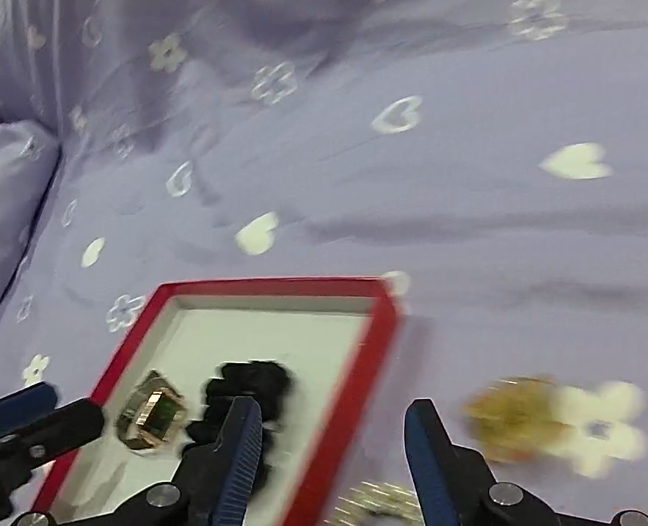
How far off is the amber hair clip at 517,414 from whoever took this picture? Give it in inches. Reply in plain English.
The amber hair clip at 517,414 has a depth from the camera of 6 in.
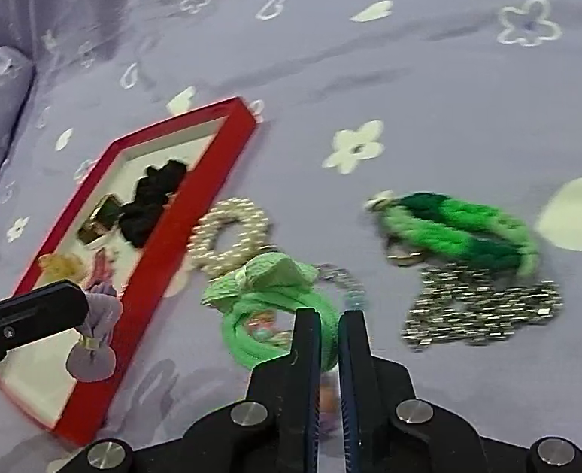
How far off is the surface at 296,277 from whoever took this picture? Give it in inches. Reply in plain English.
The surface at 296,277 has a depth from the camera of 6 in.
